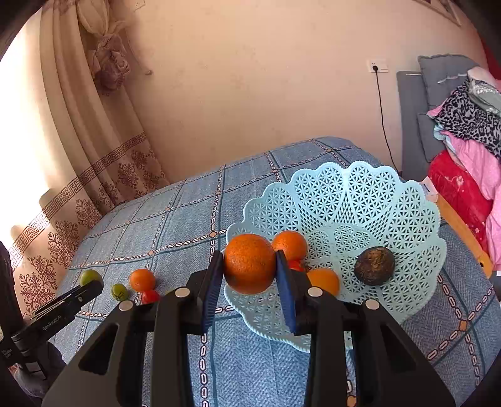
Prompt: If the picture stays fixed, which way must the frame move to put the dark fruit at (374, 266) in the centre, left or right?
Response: right

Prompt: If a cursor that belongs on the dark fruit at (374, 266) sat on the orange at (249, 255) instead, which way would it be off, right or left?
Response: left

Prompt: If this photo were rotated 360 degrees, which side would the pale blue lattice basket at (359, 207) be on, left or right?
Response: right

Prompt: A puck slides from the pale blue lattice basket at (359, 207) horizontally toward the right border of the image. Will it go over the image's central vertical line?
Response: no

